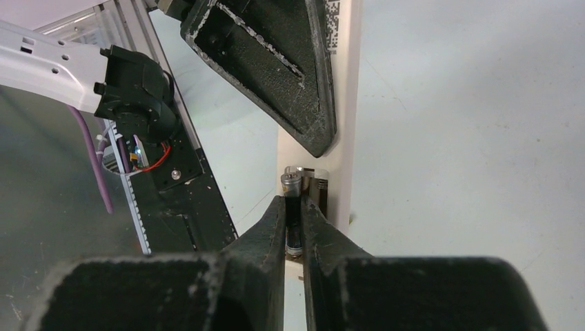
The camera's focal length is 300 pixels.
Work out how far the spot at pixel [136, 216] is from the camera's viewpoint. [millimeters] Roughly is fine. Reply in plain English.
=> The depth at the spot at pixel [136, 216] is 434 millimeters.
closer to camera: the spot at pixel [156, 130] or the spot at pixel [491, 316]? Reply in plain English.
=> In this photo, of the spot at pixel [156, 130] and the spot at pixel [491, 316], the one closer to the camera is the spot at pixel [491, 316].
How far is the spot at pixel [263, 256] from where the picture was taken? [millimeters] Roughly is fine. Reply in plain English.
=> From where the picture was taken, the spot at pixel [263, 256] is about 75 millimeters away.
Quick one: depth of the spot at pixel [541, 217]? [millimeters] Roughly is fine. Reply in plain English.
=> The spot at pixel [541, 217] lies at roughly 401 millimeters from the camera.
